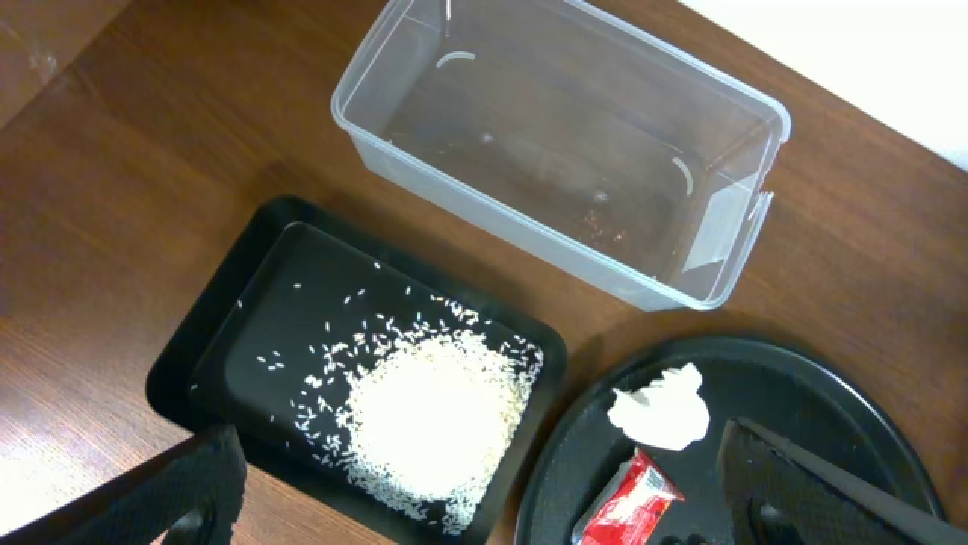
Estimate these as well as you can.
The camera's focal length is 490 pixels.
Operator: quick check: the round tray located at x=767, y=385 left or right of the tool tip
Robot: Right.
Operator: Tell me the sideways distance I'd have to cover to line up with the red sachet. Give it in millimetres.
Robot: 106 mm right.
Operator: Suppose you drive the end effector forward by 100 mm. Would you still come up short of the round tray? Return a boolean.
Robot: True
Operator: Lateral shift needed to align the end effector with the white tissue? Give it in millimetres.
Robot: 135 mm right.
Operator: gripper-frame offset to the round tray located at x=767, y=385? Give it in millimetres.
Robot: 249 mm right, then 206 mm down, then 274 mm forward.
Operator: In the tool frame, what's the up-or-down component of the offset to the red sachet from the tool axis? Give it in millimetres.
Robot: 270 mm down.
